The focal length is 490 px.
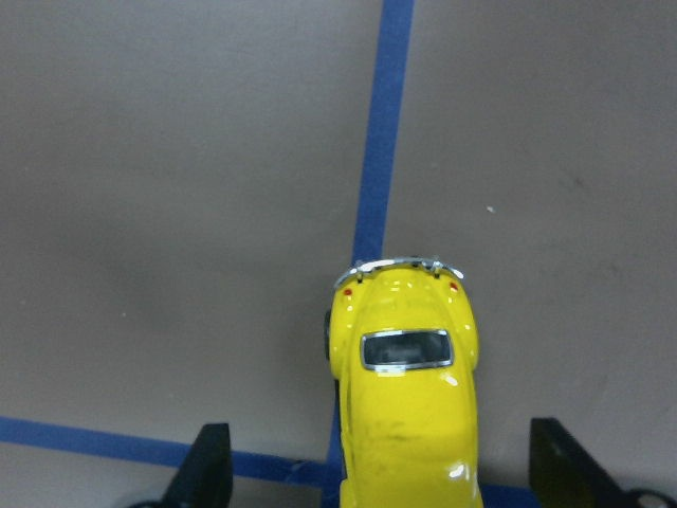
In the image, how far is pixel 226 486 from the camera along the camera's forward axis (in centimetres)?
14.0

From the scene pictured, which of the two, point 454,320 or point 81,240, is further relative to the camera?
point 81,240

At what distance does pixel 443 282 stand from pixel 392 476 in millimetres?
59

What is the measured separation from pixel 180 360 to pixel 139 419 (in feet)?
0.10

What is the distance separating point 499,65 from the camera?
163 millimetres

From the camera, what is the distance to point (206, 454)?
0.12 metres

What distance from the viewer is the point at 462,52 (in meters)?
0.16

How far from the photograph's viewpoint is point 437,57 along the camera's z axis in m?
0.16

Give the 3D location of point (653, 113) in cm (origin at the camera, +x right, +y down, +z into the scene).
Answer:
(10.4, -4.7, 16.3)

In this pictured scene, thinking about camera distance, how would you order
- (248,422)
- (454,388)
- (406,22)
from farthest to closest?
(248,422), (406,22), (454,388)

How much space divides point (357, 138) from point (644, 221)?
102mm

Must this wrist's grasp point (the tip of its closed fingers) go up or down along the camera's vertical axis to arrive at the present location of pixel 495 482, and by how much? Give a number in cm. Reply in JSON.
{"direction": "down", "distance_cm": 2.7}

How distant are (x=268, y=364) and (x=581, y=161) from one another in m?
0.13

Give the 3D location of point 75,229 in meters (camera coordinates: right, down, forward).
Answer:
(-0.096, -0.009, 0.177)

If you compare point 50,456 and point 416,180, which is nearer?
point 416,180

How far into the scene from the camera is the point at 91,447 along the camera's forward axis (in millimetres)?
188

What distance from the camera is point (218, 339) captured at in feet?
0.59

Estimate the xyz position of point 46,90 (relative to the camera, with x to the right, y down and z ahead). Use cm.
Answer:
(-10.3, -5.7, 17.2)

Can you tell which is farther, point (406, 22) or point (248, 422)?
point (248, 422)

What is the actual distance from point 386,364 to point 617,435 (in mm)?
101

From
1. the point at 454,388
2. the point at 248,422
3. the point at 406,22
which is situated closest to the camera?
the point at 454,388

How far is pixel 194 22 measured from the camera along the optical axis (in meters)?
0.17

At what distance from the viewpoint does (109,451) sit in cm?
18.8

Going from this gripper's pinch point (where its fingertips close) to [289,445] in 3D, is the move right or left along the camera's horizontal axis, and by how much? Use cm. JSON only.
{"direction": "left", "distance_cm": 3.1}

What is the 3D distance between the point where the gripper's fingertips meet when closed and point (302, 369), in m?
0.04

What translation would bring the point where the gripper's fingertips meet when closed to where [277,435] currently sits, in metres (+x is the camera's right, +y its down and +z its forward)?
(-0.035, 0.010, 0.024)

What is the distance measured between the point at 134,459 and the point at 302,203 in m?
0.12
